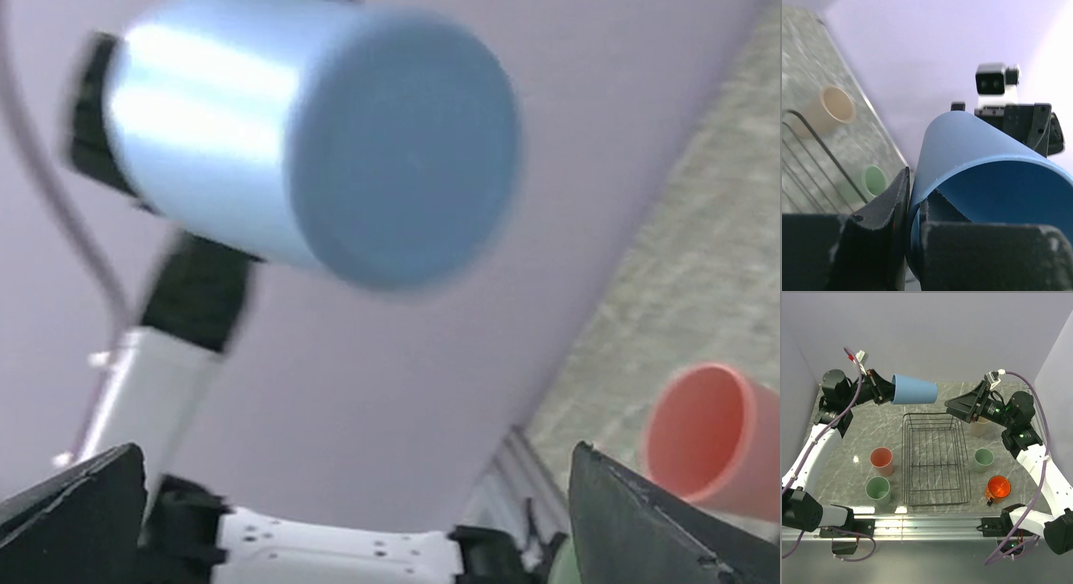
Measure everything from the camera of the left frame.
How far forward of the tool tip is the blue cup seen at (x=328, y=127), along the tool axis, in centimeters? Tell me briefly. Estimated 5.9 centimetres.
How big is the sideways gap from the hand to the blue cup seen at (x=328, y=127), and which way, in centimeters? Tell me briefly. That's 0.6 centimetres to the left.
